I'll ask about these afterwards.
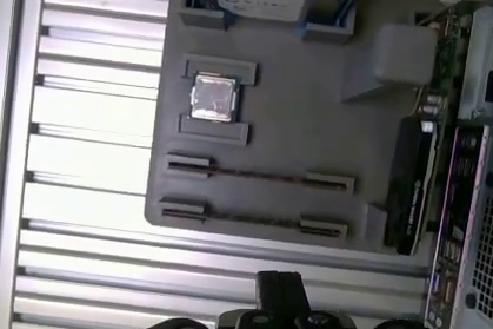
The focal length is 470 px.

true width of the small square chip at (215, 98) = 3.6 cm
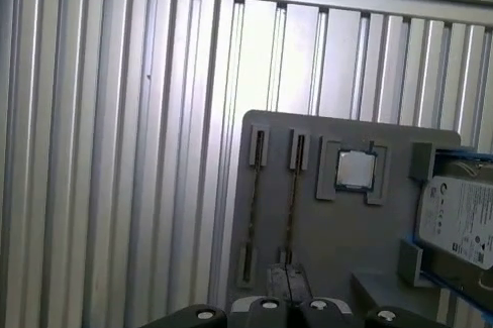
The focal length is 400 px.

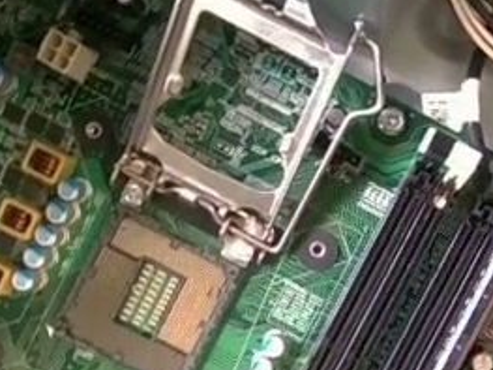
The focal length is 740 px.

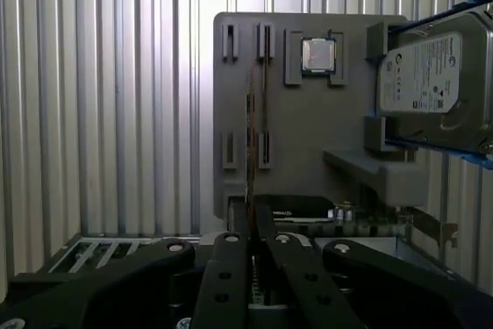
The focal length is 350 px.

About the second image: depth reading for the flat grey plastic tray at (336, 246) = 37.3 cm
